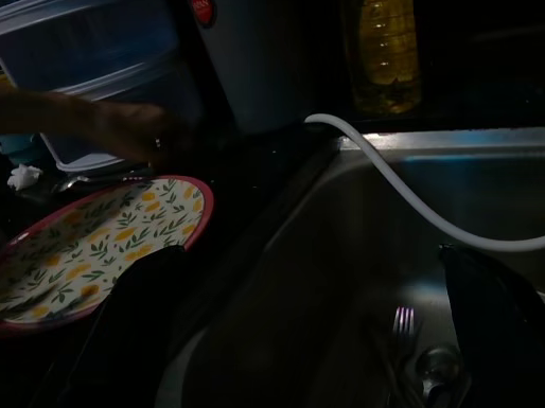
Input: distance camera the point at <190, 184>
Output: about 39.3 centimetres
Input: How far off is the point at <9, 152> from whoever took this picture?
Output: about 70.7 centimetres
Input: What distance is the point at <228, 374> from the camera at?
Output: about 30.7 centimetres
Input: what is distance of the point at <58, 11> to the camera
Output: about 46.7 centimetres
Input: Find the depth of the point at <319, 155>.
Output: about 46.6 centimetres
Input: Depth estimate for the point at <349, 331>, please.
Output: about 47.0 centimetres
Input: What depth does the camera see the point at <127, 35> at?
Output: about 53.5 centimetres
